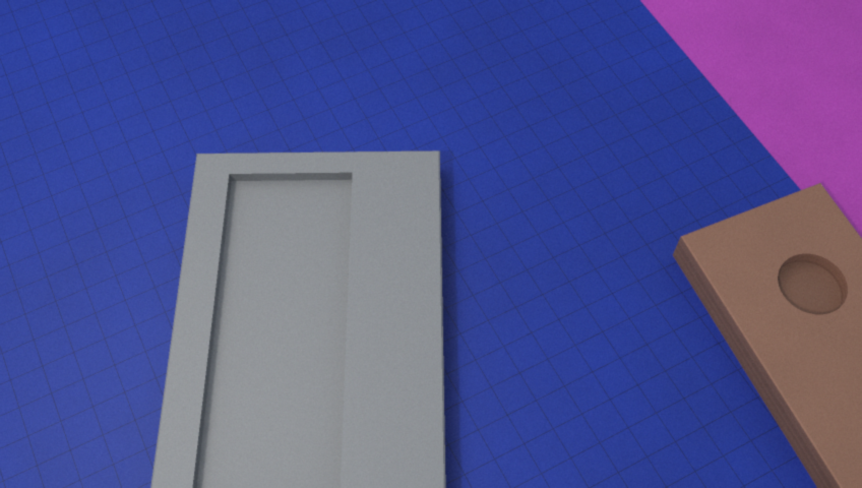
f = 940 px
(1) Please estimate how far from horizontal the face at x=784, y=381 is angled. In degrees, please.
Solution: about 0 deg
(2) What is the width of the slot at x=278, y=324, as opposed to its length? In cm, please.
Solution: about 4cm
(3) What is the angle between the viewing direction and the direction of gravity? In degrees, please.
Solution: about 30 deg
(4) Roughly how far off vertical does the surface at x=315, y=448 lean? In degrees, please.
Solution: about 90 deg
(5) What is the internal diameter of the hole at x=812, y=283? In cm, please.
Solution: about 2cm
